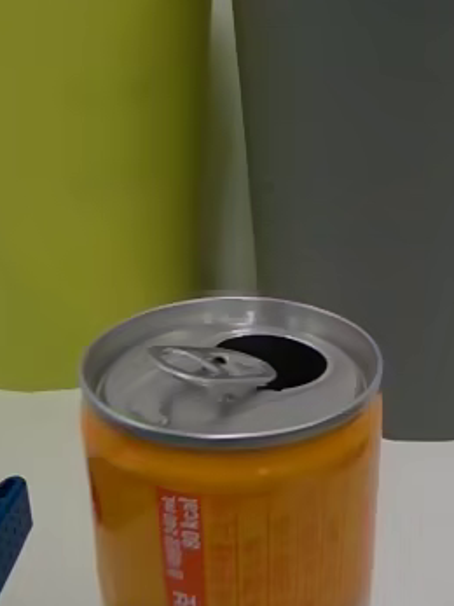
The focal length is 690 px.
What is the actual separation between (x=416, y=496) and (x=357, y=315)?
3.23 inches

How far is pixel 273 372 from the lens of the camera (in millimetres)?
119

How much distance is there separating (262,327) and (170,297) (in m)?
0.273

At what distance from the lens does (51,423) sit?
1.146 feet

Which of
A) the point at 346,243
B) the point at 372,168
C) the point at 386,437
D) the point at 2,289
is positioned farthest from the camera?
the point at 2,289

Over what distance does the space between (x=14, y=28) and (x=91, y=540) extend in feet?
0.696

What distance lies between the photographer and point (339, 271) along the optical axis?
0.985 feet

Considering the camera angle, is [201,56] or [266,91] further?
[201,56]

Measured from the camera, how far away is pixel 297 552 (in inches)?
4.08

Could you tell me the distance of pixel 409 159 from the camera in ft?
0.871

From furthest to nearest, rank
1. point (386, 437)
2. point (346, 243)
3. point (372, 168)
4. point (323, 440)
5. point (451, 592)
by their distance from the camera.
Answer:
1. point (386, 437)
2. point (346, 243)
3. point (372, 168)
4. point (451, 592)
5. point (323, 440)

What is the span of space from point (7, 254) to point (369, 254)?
17.6 centimetres

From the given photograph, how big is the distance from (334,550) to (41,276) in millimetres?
272

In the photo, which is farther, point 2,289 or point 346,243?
point 2,289

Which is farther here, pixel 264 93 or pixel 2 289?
pixel 2 289

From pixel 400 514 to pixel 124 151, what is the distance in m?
0.210

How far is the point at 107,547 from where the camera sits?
0.116 m

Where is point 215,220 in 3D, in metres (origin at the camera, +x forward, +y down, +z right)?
(0.490, -0.058, -0.007)

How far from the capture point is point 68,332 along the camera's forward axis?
36.9 cm

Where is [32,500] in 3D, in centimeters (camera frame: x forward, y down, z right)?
(29.4, 8.3, -8.1)

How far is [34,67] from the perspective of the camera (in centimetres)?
30.3

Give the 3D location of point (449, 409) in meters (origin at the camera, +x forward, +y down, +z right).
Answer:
(0.318, 0.050, 0.105)

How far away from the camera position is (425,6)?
236 millimetres
